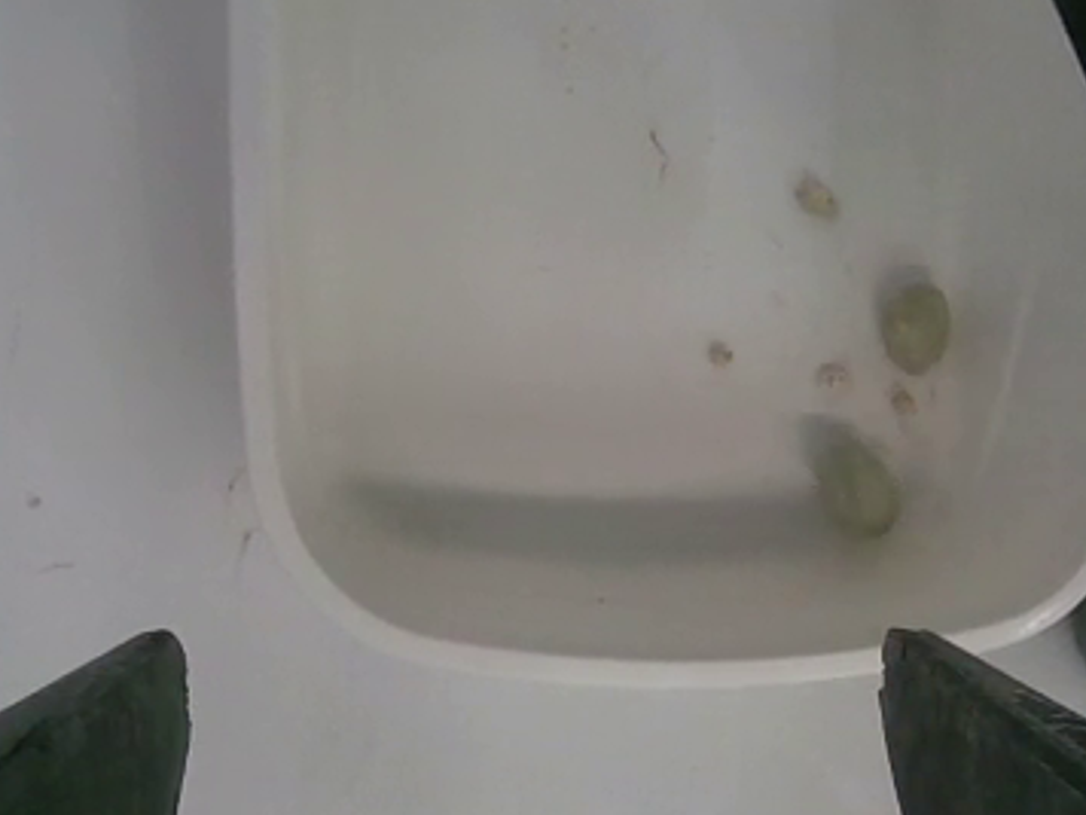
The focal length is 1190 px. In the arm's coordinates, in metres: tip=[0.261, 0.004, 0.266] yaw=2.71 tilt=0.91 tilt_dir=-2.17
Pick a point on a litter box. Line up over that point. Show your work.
Litter box: pixel (632, 74)
Where the gripper would land: (396, 589)
Gap right in the image ≈ 0.088 m
Gap up in the image ≈ 0.176 m
Image right, in the arm's axes = (cos(yaw), sin(yaw)) = (cos(2.71), sin(2.71)) = (-0.908, 0.418)
Image up, in the arm's axes = (-sin(yaw), cos(yaw)) = (-0.418, -0.908)
Move = gap right * image right + gap up * image up = 0.088 * (-0.908, 0.418) + 0.176 * (-0.418, -0.908) = (-0.153, -0.123) m
New position = tip + move = (0.261, 0.004) + (-0.153, -0.123) = (0.108, -0.119) m
Length of the move = sqrt((-0.153)^2 + (-0.123)^2) = 0.196 m
Already lined up (within 0.02 m)? 0.196 >= 0.02, so no
